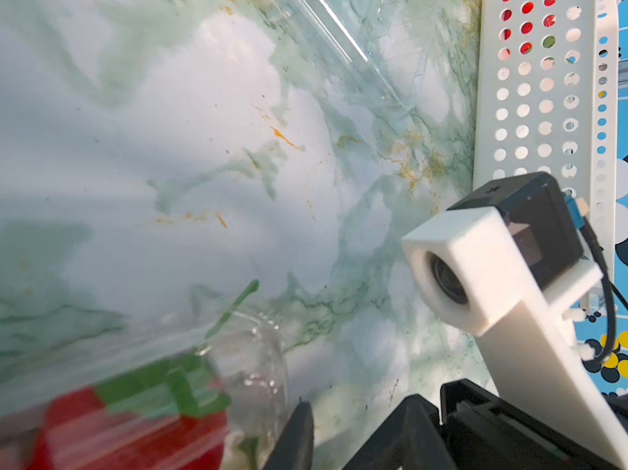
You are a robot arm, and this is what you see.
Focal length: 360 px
What is the distance that the fingertips are from the white perforated basket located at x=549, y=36? Give it in millimeters. Leave out the unit.
278
